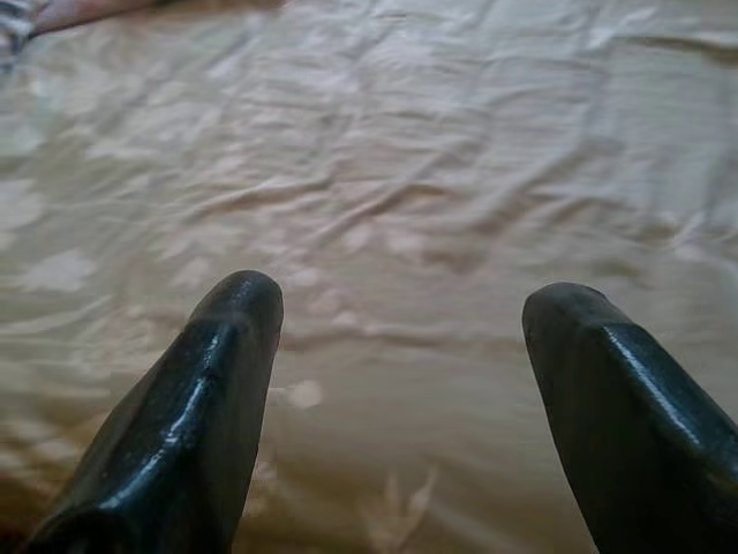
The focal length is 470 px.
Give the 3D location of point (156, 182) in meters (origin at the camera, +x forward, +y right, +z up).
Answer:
(0.424, -0.195, 0.086)

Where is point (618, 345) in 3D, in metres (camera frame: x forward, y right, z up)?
(0.069, 0.038, -0.010)

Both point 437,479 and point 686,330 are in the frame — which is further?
point 686,330

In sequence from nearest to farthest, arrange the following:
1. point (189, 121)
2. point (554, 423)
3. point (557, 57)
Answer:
point (554, 423) → point (189, 121) → point (557, 57)

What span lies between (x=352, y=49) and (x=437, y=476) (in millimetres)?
490

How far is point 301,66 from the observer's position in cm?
53.8

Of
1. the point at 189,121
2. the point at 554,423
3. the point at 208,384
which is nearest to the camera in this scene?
the point at 208,384

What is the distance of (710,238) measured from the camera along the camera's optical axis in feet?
1.304

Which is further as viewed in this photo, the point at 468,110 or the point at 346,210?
the point at 468,110

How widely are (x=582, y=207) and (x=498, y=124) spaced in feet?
0.436

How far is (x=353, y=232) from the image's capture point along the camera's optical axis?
0.397 meters

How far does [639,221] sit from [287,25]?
47.3 centimetres

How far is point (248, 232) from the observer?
395mm

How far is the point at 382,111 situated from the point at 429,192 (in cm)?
12.7

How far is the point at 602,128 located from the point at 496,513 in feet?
1.313

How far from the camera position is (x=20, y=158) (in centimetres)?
43.3

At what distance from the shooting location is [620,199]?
1.392 ft

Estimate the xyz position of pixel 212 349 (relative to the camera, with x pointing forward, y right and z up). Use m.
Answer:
(0.067, -0.023, -0.011)

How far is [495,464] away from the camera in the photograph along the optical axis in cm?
29.7

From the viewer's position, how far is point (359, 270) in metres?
0.374

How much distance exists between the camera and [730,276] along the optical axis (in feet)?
1.232

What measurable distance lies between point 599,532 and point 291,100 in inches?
19.68
